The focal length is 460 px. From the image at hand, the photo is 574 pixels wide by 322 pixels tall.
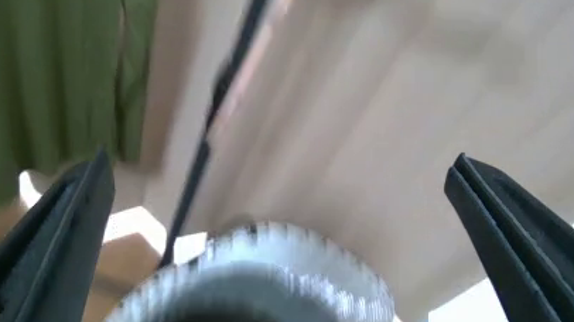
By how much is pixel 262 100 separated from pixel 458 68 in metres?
0.358

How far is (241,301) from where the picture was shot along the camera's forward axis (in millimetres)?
982

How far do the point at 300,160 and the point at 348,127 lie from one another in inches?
5.40

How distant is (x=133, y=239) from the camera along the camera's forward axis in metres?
1.112

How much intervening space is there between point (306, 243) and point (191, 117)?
0.349 metres

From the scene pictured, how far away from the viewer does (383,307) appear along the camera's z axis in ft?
2.759

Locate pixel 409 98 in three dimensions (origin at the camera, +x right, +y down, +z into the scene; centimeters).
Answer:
(22.6, -11.6, 89.0)

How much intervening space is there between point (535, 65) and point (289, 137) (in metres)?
0.459

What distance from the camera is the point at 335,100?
90.5cm

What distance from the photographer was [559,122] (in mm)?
858

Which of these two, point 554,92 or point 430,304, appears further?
point 430,304

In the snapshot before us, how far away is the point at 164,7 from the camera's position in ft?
2.466

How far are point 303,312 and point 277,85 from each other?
1.551 feet

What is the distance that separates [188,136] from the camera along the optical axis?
994 mm

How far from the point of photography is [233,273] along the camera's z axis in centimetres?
90.9

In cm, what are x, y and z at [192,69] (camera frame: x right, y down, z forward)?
(-17.6, -16.7, 85.2)

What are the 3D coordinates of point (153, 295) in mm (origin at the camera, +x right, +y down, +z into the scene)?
(-222, 224, 733)

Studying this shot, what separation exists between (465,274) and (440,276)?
6.0 cm

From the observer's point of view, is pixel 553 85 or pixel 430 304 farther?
pixel 430 304

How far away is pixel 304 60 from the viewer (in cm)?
83.7
